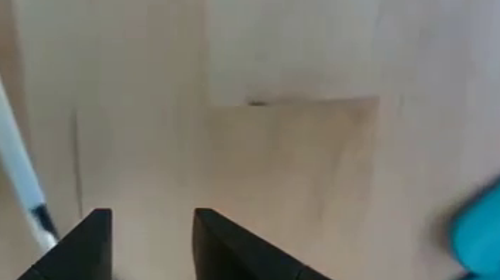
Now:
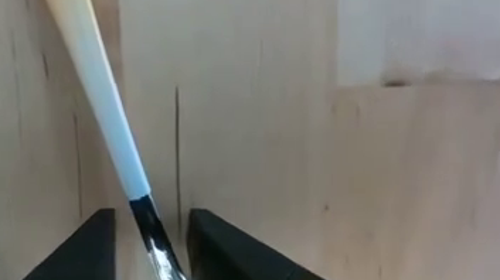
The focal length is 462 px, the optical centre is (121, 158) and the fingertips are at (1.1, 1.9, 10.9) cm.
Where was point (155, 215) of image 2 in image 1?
[49, 222]
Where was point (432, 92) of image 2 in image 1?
[285, 110]
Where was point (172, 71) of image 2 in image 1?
[69, 98]
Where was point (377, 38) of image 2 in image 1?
[241, 66]
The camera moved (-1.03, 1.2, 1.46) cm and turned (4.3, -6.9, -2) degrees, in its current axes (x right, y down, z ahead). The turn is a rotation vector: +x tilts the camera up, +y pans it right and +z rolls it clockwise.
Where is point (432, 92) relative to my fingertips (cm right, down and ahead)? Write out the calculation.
Same point in image 1: (285, 110)
Lens distortion: small
Corrected for the turn = (285, 110) rotated by (-4.3, 6.9, 2) degrees = (351, 150)
Parallax in x = 351 - 432 = -81 px
Pixels from centre = 351 - 121 = 230 px
Depth = (focal length × move right - pixels from centre × move ahead) / parallax = (462 × (-1.03) - 230 × 1.46) / (-81) = (-475.86 - 335.8) / (-81) = -811.66 / (-81) = 10.0 cm
Right of the camera = (x - centre x) × depth / focal length = (432 - 121) × 10.0 / 462 = 6.7 cm
Down from the camera = (y - centre y) × depth / focal length = (92 - 158) × 10.0 / 462 = -1.4 cm
Offset = (right, down, depth) - fingertips = (6.7, -1.4, 10.0) - (1.1, 1.9, 10.9) = (5.6, -3.3, -0.9) cm
Would the fingertips close on that exact spot? no
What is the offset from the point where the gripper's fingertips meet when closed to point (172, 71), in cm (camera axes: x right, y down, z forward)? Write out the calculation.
Same point in image 1: (69, 98)
Lens distortion: small
Corrected for the turn = (69, 98) rotated by (-4.3, 6.9, 2) degrees = (127, 132)
Parallax in y = 132 - 71 = 61 px
Pixels from centre = 132 - 158 = -26 px
Depth = (focal length × move down - pixels from centre × move ahead) / parallax = (462 × 1.2 - (-26) × 1.46) / 61 = (554.4 - (-37.96)) / 61 = 592.36 / 61 = 9.7 cm
Right of the camera = (x - centre x) × depth / focal length = (172 - 121) × 9.7 / 462 = 1.1 cm
Down from the camera = (y - centre y) × depth / focal length = (71 - 158) × 9.7 / 462 = -1.8 cm
Offset = (right, down, depth) - fingertips = (1.1, -1.8, 9.7) - (1.1, 1.9, 10.9) = (0.0, -3.7, -1.2) cm
Would the fingertips close on that exact spot? no
